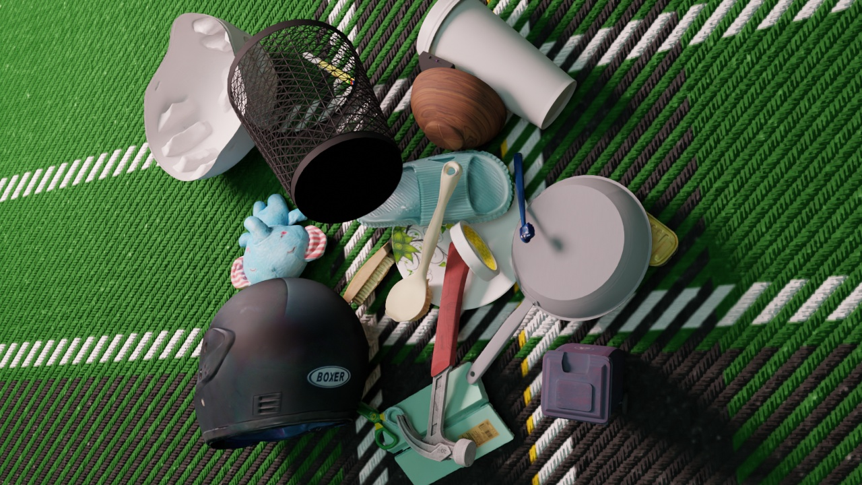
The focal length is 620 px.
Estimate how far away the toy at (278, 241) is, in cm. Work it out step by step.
Edge pixels: (238, 241), (327, 241)
Actual size parallel to the image plane ≈ 15.2 cm
Size in pixels = 327 - 238 = 89 px
Distance from the camera = focal length · actual size / size in pixels = 620 · 15.2 / 89 = 105.9 cm
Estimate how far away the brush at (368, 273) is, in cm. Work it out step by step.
Edge pixels: (391, 244), (344, 300)
Actual size parallel to the image plane ≈ 11.9 cm
Size in pixels = √((391 - 344)² + (300 - 244)²) = 73 px
Distance from the camera = focal length · actual size / size in pixels = 620 · 11.9 / 73 = 101.1 cm
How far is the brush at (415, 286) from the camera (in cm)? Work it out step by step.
Edge pixels: (460, 164), (393, 320)
Actual size parallel to the image plane ≈ 24.3 cm
Size in pixels = √((460 - 393)² + (320 - 164)²) = 170 px
Distance from the camera = focal length · actual size / size in pixels = 620 · 24.3 / 170 = 88.6 cm
